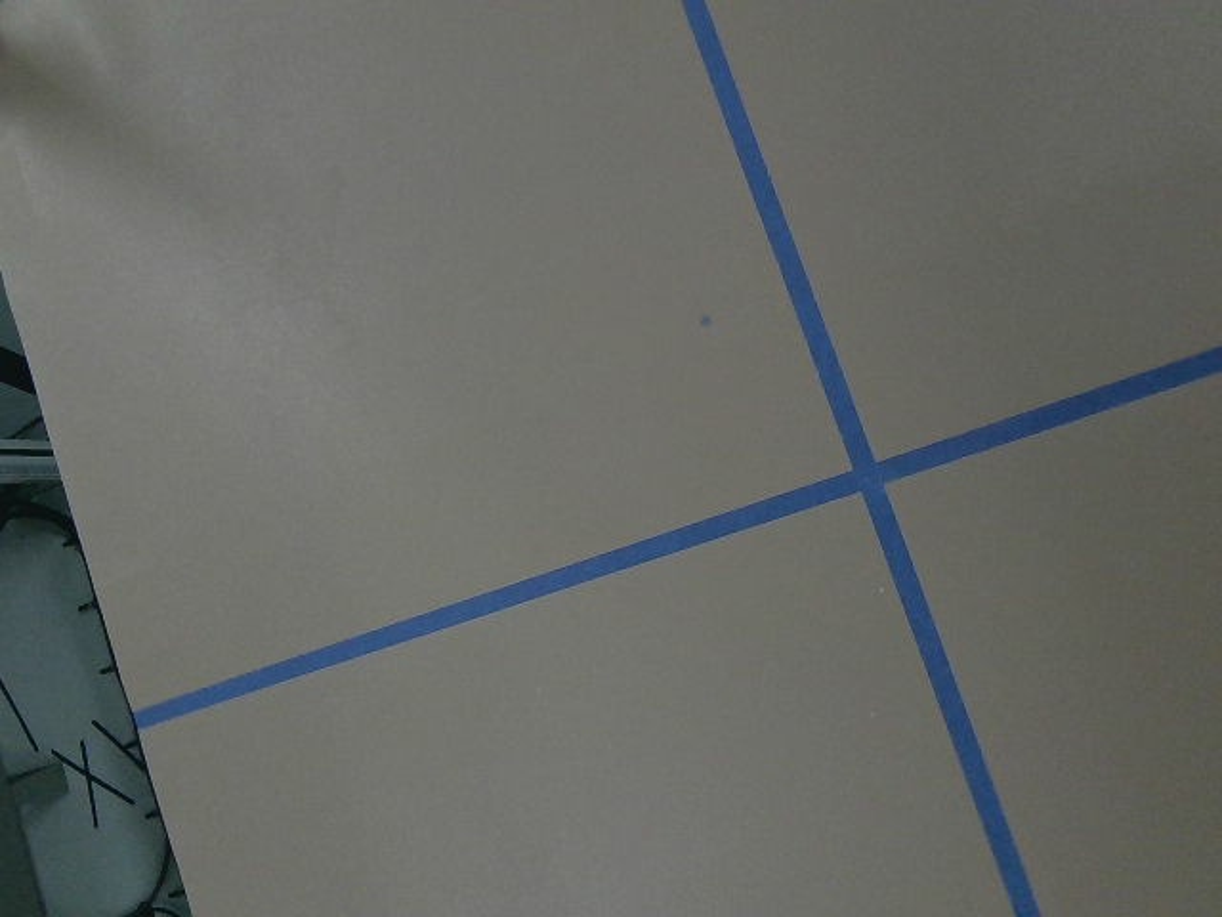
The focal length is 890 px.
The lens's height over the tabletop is 40.9 cm.
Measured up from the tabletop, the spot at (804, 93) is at 0.0 cm.
